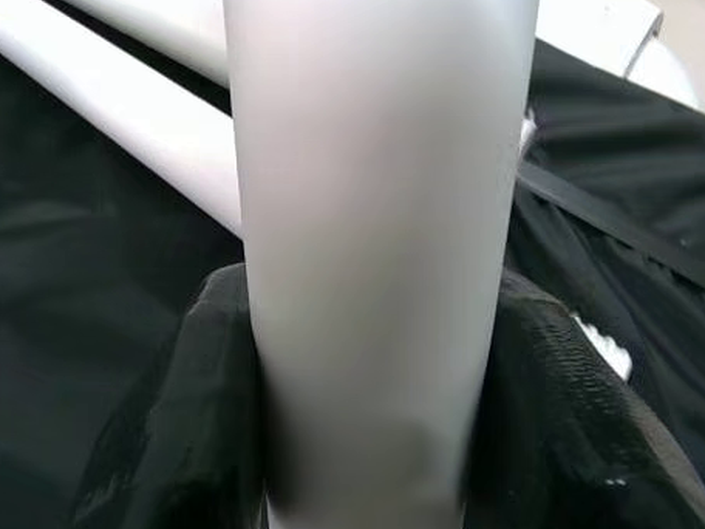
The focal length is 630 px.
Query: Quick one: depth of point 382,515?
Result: That's 7.3 centimeters.
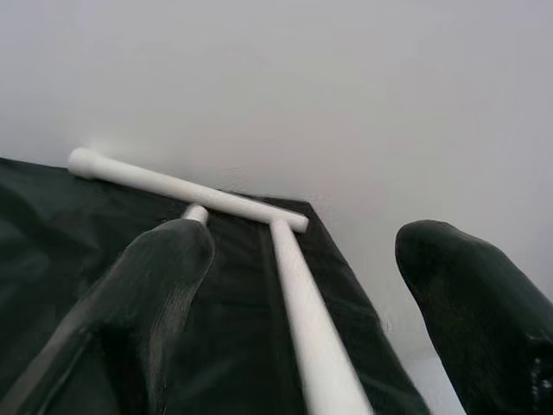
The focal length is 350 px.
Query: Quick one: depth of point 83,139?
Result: That's 55.4 centimeters.
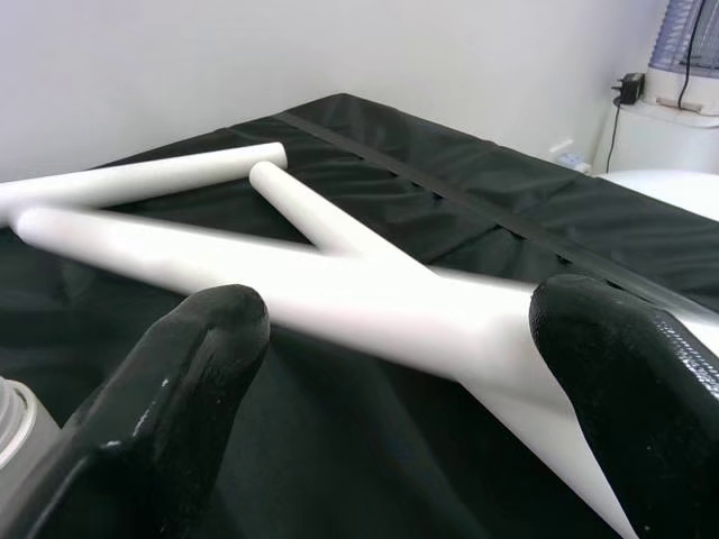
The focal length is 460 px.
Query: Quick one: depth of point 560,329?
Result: That's 8.5 centimeters.
